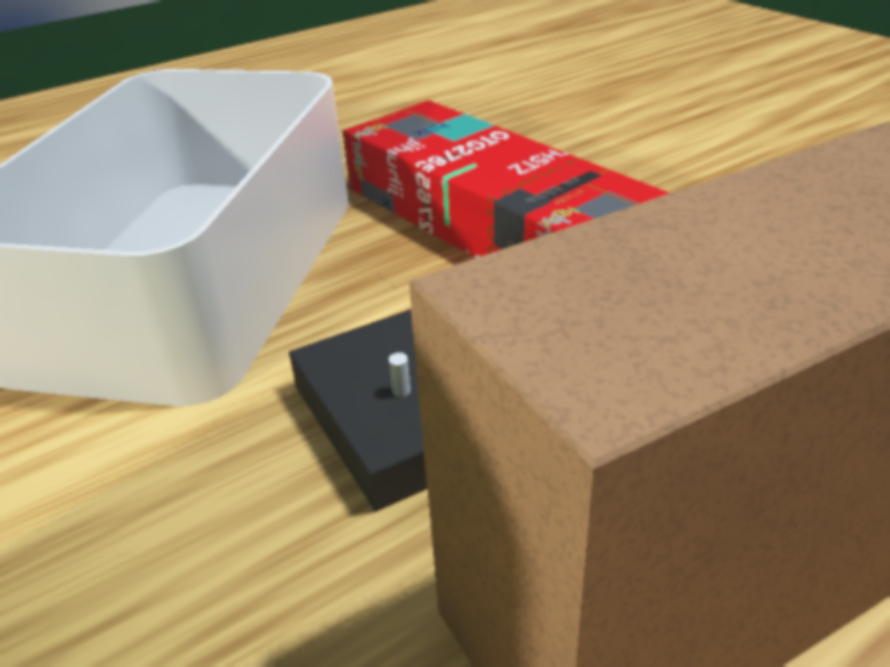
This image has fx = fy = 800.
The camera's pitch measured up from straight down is 53°.
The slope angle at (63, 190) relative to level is 90°.
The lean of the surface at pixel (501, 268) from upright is 90°.
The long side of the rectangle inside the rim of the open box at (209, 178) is 15.4cm.
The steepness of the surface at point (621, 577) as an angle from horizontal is 90°.
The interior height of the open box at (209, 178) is 5.7cm.
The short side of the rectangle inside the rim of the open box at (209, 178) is 9.3cm.
